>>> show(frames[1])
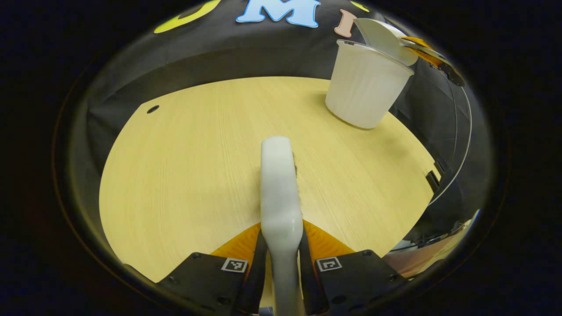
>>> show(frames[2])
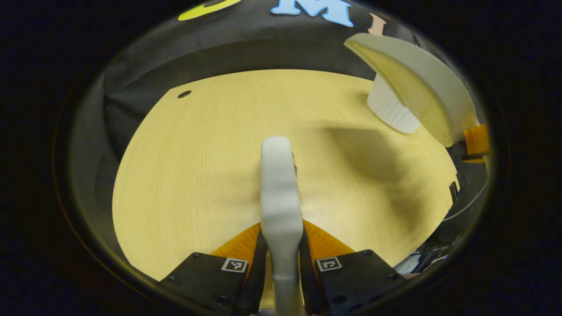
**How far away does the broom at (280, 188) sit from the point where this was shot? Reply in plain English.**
It's about 0.129 meters away.

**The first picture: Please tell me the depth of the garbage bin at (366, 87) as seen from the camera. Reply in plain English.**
The garbage bin at (366, 87) sits about 0.243 meters away.

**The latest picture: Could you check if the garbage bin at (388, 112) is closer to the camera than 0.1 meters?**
No

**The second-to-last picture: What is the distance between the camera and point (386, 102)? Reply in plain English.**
Around 0.254 meters.

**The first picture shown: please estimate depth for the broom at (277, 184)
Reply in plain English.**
The camera is 0.130 meters from the broom at (277, 184).

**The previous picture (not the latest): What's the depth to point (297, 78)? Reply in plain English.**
The depth is 0.550 meters.

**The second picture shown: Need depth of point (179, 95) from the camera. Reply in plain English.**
It's roughly 0.388 meters from the lens.

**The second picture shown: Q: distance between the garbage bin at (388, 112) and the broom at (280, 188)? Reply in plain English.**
roughly 0.369 meters

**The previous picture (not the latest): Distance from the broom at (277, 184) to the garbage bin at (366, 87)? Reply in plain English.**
approx 0.322 meters

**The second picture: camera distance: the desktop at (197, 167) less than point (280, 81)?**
Yes

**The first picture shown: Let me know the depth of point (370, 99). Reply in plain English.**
Depth: 0.263 meters.

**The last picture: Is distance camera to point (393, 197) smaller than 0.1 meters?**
No

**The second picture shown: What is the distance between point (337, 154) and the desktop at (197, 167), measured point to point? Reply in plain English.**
It's about 0.254 meters.

